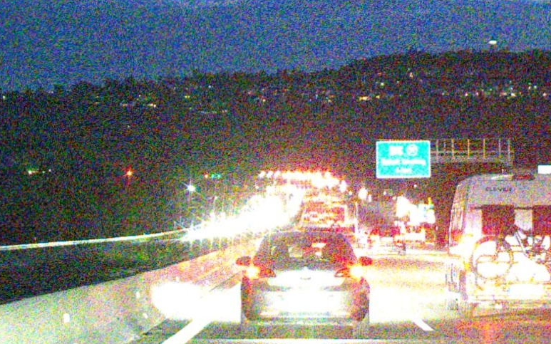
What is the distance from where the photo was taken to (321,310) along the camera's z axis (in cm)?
3171

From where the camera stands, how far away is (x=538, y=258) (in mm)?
39196

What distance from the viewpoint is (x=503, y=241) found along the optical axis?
3924 centimetres

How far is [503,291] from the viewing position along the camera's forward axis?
129 ft

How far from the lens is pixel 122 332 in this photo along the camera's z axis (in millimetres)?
29242

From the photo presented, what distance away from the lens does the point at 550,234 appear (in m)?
39.3

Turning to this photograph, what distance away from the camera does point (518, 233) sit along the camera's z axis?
39297 mm

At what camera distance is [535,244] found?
39.0m

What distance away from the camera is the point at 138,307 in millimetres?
32503
